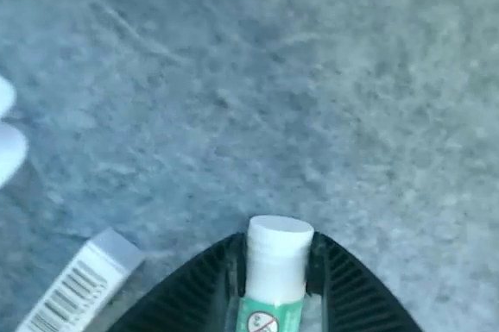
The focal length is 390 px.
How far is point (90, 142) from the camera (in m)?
0.123
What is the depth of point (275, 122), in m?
0.123
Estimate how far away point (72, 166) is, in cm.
12.5
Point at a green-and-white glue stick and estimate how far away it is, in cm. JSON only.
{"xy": [274, 259], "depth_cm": 11.2}
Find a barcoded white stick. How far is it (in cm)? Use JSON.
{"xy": [68, 310], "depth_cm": 11.6}
